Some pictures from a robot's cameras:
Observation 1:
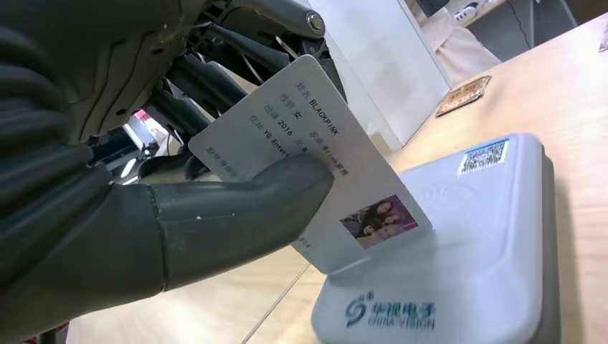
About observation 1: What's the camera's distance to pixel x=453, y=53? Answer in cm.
The camera is 78 cm from pixel x=453, y=53.

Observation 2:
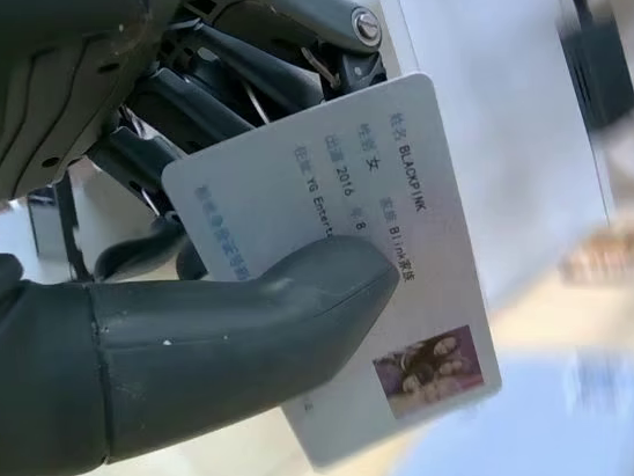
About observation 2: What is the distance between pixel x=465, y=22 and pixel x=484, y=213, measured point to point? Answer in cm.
~13 cm

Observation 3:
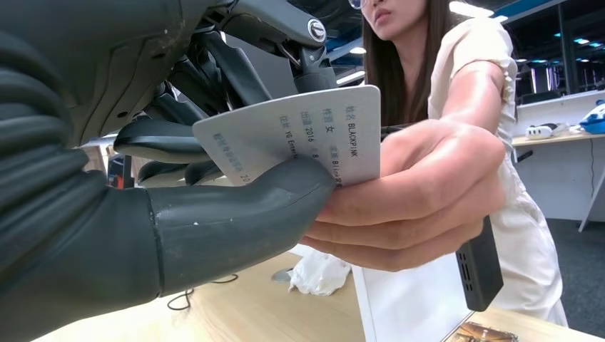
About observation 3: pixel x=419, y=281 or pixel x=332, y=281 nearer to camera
Pixel x=419, y=281, it seems.

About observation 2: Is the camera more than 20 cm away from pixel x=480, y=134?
Yes.

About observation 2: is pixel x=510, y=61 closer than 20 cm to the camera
No.

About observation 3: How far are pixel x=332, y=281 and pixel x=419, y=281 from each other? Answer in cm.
Around 30 cm, point to point.

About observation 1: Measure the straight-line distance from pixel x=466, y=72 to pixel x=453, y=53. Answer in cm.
Around 6 cm, point to point.

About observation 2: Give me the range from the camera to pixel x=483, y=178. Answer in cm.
It's about 36 cm away.

